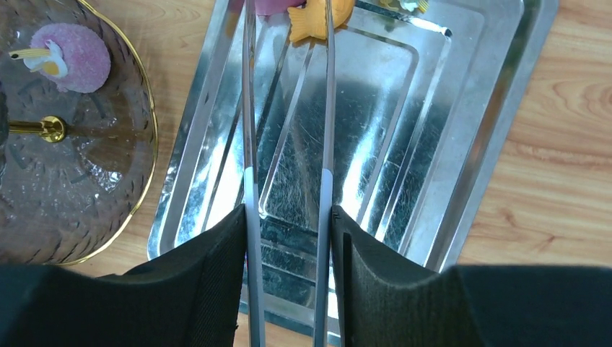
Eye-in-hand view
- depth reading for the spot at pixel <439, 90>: 10.1 in
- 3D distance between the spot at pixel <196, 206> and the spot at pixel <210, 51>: 5.4 in
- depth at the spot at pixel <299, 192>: 10.8 in
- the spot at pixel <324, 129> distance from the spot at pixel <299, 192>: 2.3 in
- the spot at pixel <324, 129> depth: 10.5 in
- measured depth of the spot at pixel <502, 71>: 9.8 in
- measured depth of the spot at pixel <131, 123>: 10.9 in
